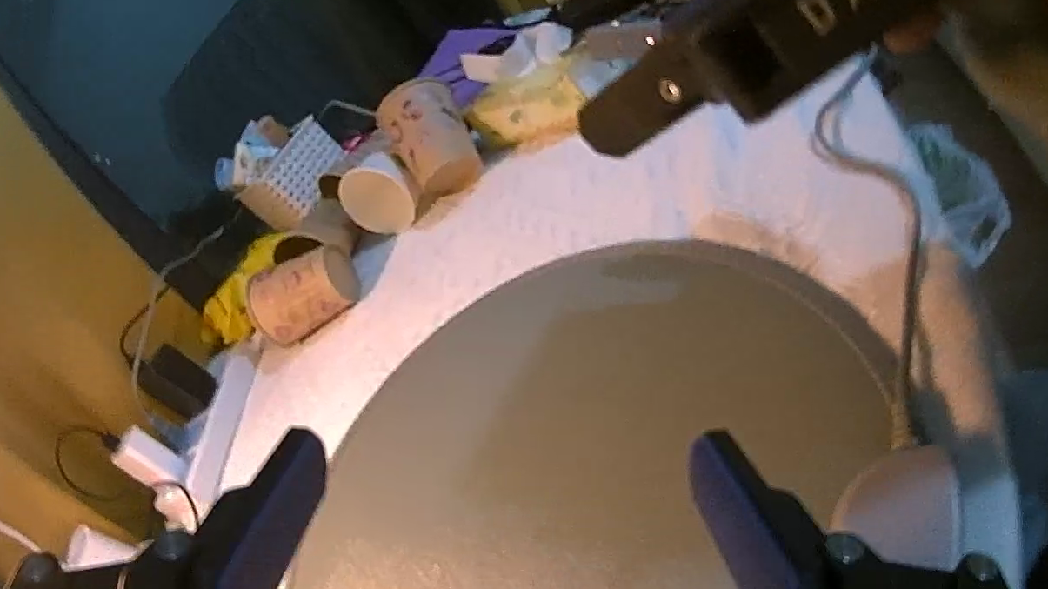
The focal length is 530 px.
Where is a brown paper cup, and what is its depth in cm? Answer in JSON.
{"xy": [301, 294], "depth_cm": 41.1}
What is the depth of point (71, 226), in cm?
37.2
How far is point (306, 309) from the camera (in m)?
0.417
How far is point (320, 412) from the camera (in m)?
0.366
